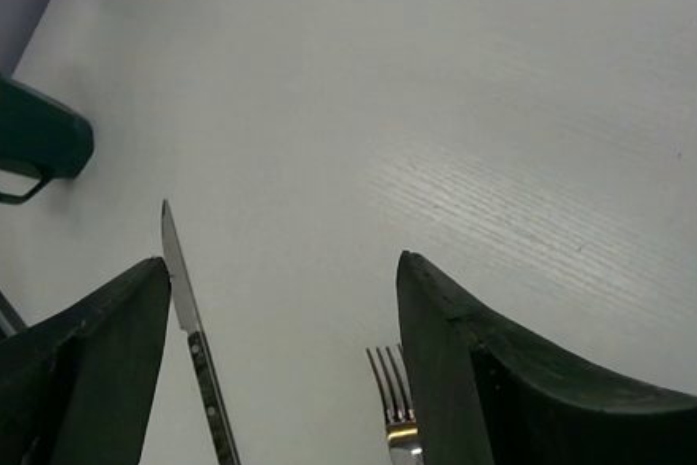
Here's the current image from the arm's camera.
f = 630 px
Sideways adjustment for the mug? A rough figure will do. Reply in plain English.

In the left-right direction, the mug is displaced from the claw by 242 mm left.

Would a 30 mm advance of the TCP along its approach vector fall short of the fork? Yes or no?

yes

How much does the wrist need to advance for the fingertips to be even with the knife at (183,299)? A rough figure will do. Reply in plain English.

Projected onto the approach axis, the distance from the fingertips to the knife at (183,299) comes to 156 mm.

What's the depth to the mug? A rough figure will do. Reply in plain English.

The depth at the mug is 510 mm.

